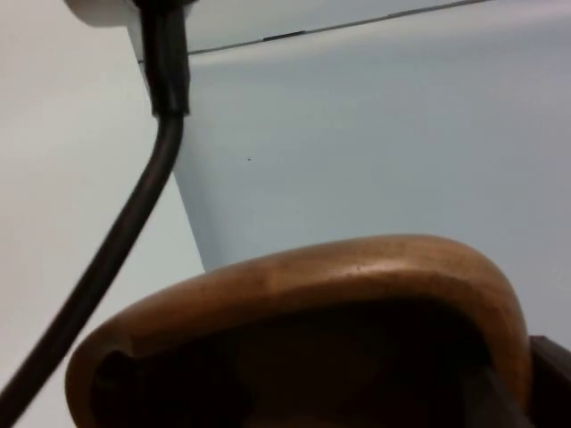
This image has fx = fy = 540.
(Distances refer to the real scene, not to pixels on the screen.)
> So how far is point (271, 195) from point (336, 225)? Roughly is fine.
about 8 cm
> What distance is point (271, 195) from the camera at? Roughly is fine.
about 57 cm
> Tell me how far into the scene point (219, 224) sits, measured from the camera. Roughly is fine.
about 62 cm
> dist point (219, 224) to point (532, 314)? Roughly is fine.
about 34 cm
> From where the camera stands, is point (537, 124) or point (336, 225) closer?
point (537, 124)
